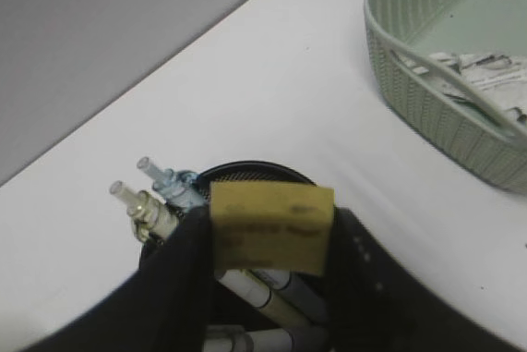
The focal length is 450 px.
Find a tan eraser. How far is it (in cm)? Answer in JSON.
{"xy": [273, 210], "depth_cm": 11.1}
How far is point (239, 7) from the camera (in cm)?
36.9
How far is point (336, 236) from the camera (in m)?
0.102
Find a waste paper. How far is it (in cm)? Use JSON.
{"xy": [490, 76], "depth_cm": 27.7}
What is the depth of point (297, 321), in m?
0.211
